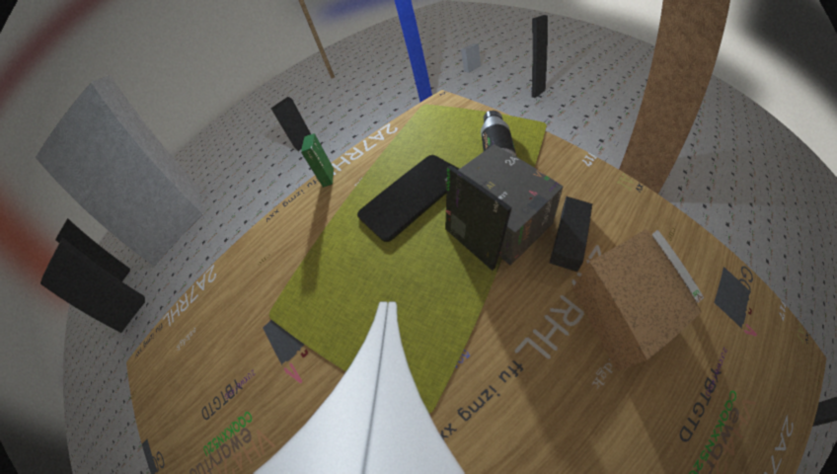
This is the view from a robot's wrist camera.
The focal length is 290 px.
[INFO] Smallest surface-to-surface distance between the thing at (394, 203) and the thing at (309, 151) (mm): 87
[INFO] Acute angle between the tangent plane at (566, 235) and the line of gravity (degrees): 90
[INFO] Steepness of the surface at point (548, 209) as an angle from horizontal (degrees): 90
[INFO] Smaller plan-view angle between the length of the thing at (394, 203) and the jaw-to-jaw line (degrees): 42
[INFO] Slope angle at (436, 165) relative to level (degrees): 0
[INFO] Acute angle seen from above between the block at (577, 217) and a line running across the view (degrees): 63
